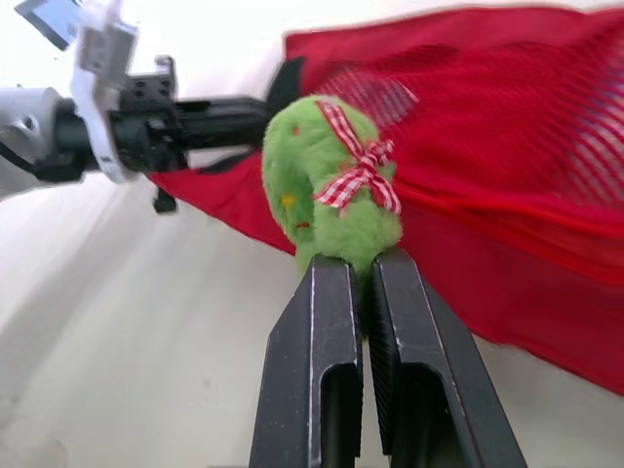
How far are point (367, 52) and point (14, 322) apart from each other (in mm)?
318

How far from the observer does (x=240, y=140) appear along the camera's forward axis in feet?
0.782

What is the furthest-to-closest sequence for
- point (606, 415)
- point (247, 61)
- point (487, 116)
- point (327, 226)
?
point (247, 61), point (487, 116), point (606, 415), point (327, 226)

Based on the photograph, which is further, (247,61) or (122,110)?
(247,61)

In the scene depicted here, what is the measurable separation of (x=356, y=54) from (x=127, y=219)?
0.648 ft

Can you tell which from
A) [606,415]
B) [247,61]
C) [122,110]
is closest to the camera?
[606,415]

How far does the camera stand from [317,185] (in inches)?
3.72

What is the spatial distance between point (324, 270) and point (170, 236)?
193 millimetres

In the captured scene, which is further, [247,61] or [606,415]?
[247,61]

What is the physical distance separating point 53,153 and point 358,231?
222mm

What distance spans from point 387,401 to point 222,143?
20.6cm

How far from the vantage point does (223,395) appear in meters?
0.171

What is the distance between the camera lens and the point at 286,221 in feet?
0.385

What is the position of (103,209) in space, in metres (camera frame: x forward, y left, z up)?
(0.305, 0.171, 0.020)

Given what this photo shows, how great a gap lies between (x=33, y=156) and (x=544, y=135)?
26.6 centimetres

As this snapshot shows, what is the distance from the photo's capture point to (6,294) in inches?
12.23

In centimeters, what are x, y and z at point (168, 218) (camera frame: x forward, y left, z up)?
(25.6, 9.9, 1.0)

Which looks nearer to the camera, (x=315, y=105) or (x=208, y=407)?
(x=315, y=105)

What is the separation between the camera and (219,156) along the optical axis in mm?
246

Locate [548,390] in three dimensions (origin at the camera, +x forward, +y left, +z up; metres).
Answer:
(0.118, -0.073, -0.049)

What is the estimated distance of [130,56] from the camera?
196 millimetres

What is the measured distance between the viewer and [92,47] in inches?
7.17

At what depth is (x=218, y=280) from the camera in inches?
8.09
